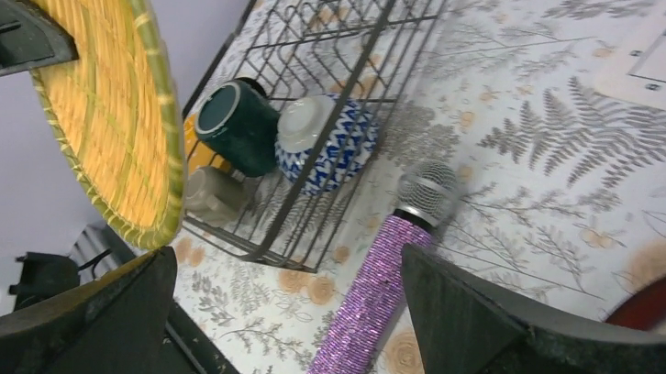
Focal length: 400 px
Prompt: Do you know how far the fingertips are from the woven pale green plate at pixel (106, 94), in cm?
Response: About 13.7 centimeters.

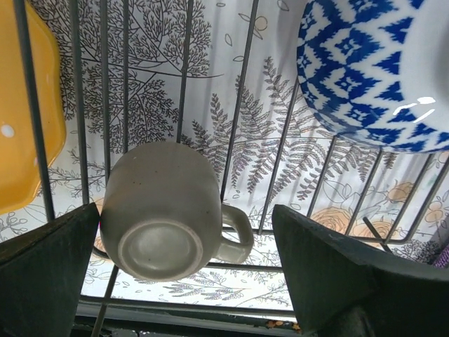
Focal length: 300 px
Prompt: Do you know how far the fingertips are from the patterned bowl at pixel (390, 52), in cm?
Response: About 10.7 centimeters.

